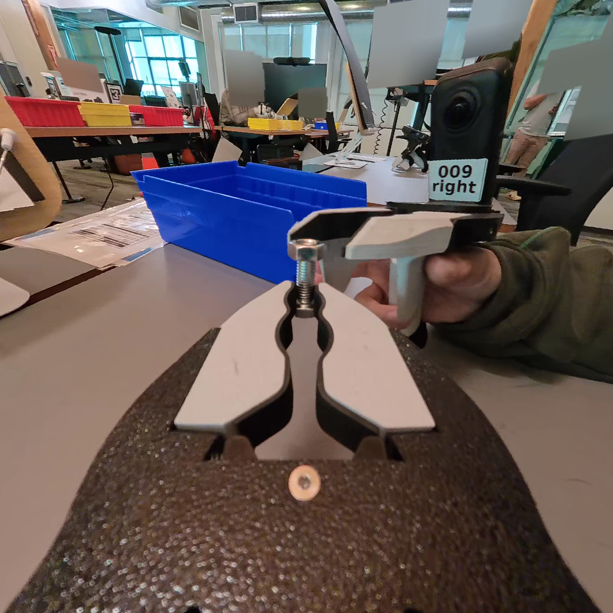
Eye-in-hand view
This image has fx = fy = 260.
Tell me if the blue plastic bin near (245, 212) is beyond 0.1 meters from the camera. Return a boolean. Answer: true
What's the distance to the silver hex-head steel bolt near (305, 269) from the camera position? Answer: 0.127 meters
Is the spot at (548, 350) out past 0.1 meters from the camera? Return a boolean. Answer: true
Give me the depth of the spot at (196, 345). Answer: 0.086 meters
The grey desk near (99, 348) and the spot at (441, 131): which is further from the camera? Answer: the grey desk near (99, 348)
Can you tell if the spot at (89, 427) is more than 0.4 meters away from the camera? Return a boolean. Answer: false
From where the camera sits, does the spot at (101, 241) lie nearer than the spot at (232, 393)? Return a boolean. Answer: false
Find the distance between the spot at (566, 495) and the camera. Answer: 0.158 meters
